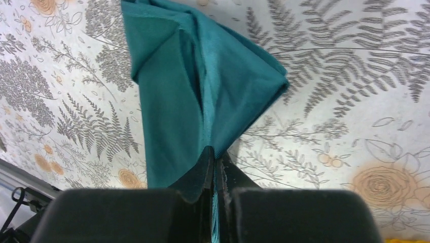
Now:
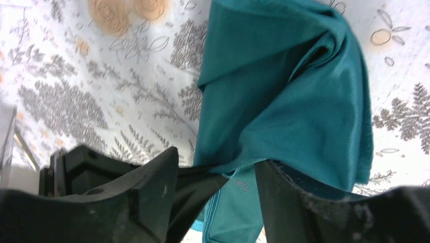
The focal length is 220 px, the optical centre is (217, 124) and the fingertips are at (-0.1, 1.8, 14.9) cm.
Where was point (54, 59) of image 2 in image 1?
[8, 38]
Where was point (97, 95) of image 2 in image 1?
[42, 68]
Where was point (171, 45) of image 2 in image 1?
[84, 19]
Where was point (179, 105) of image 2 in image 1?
[97, 69]
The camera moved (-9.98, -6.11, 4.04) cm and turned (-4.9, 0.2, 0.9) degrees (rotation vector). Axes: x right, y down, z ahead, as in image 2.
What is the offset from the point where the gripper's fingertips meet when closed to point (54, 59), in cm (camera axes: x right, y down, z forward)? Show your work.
In image 1: (8, 38)
Lens distortion: small
Corrected for the turn = (8, 38) rotated by (4.9, -0.2, -0.9) degrees = (-3, 19)
Parallax in x = -3 - 54 = -57 px
Pixels from centre = -3 - 217 = -220 px
Depth = (focal length * move right - pixels from centre * move ahead) / parallax = (220 * (-9.98) - (-220) * 4.04) / (-57) = (-2195.6 - (-888.8)) / (-57) = -1306.8 / (-57) = 22.9 cm
Right of the camera ≈ -17.1 cm
Down from the camera ≈ -6.9 cm
From the fingertips = (right, down, depth) - fingertips = (-17.1, -6.9, 22.9) - (-0.1, 1.8, 14.9) = (-17.0, -8.7, 8.0) cm
Between the fingers? no
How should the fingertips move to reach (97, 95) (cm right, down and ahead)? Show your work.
In image 1: (42, 68)
Lens distortion: small
Corrected for the turn = (42, 68) rotated by (4.9, -0.2, -0.9) degrees = (35, 50)
Parallax in x = 35 - 97 = -62 px
Pixels from centre = 35 - 217 = -182 px
Depth = (focal length * move right - pixels from centre * move ahead) / parallax = (220 * (-9.98) - (-182) * 4.04) / (-62) = (-2195.6 - (-735.28)) / (-62) = -1460.32 / (-62) = 23.6 cm
Right of the camera = (x - centre x) * depth / focal length = (97 - 217) * 23.6 / 220 = -12.9 cm
Down from the camera = (y - centre y) * depth / focal length = (95 - 124) * 23.6 / 220 = -3.1 cm
From the fingertips = (right, down, depth) - fingertips = (-12.9, -3.1, 23.6) - (-0.1, 1.8, 14.9) = (-12.8, -4.9, 8.7) cm
Between the fingers? no
